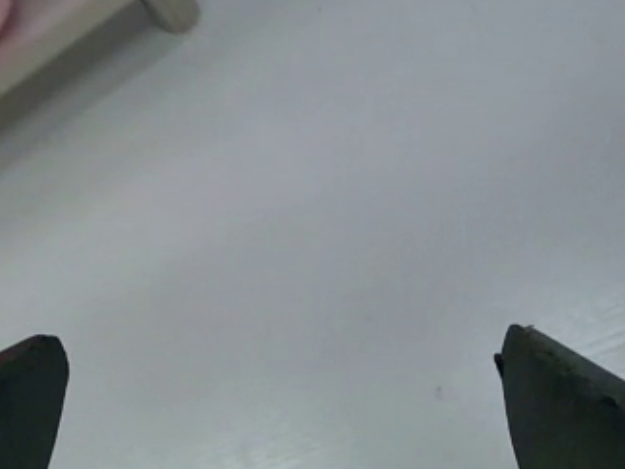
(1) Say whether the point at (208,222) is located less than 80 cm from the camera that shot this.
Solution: yes
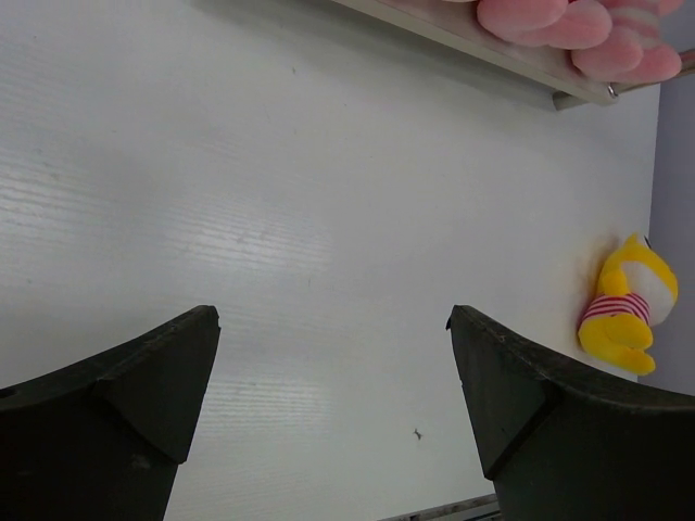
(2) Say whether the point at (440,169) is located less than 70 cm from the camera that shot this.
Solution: yes
